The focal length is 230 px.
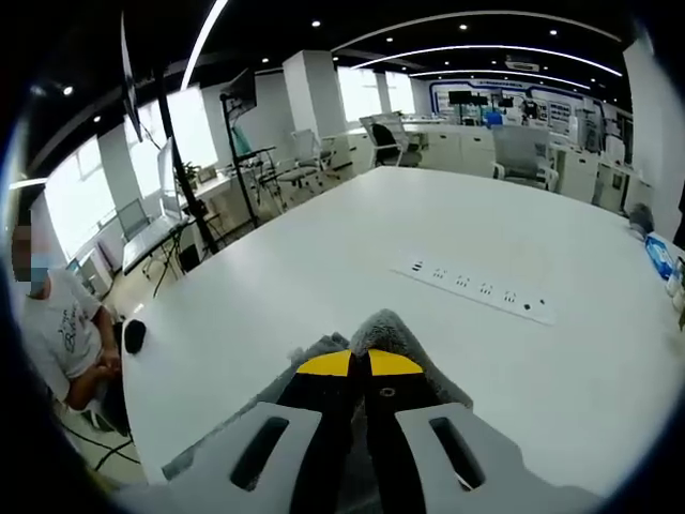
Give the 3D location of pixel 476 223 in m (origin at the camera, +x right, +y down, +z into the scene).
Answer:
(0.286, -0.060, 0.471)

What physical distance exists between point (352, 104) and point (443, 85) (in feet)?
10.984

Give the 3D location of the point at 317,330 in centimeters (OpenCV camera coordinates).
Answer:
(-5.3, 11.6, 30.5)

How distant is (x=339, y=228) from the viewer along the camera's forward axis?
21.77 inches

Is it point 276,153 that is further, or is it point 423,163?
point 276,153

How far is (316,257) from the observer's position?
463mm

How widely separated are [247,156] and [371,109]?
15.759 feet

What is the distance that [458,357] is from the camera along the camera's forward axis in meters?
0.230

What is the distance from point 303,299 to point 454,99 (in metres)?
5.915

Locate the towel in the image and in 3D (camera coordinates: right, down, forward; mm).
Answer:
[377,327], at (14, 46, 128)

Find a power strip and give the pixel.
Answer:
[482, 289]

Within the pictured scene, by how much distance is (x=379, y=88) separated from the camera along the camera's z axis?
5106 millimetres

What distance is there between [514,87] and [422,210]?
7105 mm

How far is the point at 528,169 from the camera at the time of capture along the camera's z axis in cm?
151.6

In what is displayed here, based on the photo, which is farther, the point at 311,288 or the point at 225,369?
the point at 311,288

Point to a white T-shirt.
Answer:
(59, 332)

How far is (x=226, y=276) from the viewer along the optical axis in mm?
458

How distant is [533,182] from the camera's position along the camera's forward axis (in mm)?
1531

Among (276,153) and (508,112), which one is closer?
(508,112)

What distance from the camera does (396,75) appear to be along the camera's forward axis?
5.225m
